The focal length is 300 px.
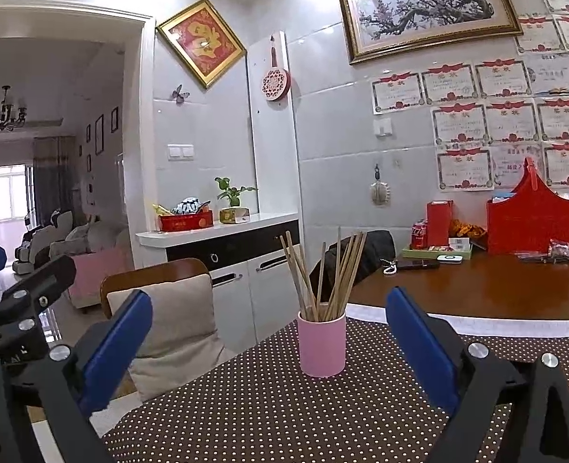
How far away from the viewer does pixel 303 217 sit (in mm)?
1842

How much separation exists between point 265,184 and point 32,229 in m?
4.785

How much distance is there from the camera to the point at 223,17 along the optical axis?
5.491 ft

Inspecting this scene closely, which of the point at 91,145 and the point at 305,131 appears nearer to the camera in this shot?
the point at 305,131

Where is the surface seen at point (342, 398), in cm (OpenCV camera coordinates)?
(9.2, 26.1, 40.2)

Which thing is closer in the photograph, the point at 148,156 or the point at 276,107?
the point at 148,156

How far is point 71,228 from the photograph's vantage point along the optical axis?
4.244 meters

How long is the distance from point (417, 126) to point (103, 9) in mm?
1779

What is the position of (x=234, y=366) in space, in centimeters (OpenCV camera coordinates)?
(-9.1, 25.5, 51.1)

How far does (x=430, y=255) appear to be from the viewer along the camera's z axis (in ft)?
3.580

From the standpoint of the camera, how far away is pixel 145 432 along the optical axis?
0.318 meters

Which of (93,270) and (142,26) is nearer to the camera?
(142,26)

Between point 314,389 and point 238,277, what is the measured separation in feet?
3.558

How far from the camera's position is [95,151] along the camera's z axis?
371.2cm

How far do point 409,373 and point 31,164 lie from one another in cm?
635.9

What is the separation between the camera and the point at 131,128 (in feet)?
4.632

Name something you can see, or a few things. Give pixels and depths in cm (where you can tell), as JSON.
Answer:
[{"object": "cushioned chair", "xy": [167, 322], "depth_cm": 94.4}, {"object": "wooden table", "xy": [484, 289], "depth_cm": 70.5}, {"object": "white cabinet", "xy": [230, 265], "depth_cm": 143.5}, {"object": "jacket-draped chair", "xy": [369, 250]}, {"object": "brown polka-dot cloth", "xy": [268, 438], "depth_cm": 33.0}, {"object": "pink cup", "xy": [322, 346], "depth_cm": 46.1}]

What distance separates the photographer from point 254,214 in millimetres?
1925
